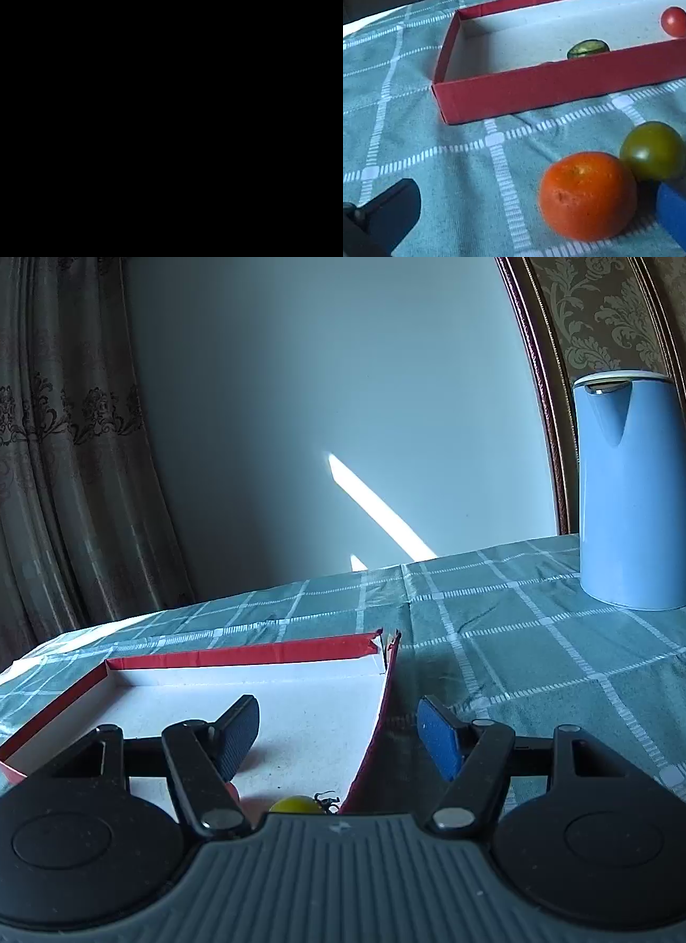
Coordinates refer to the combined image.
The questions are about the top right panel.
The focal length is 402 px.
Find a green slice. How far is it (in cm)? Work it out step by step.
Pixel: (588, 49)
Edge pixels: (567, 51), (607, 44)
Size in the image = √((607 - 567)² + (51 - 44)²) = 41 px
Real size ≈ 2.9 cm
Distance = focal length × real size / size in the image = 402 × 2.9 / 41 = 28.4 cm
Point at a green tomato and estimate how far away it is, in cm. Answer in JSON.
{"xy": [652, 151], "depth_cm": 18.2}
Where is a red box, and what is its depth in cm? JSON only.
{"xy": [604, 82], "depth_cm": 27.6}
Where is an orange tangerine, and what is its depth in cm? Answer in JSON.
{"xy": [588, 196], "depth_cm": 16.2}
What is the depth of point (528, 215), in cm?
19.4
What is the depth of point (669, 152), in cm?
18.2
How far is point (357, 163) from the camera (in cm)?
26.0
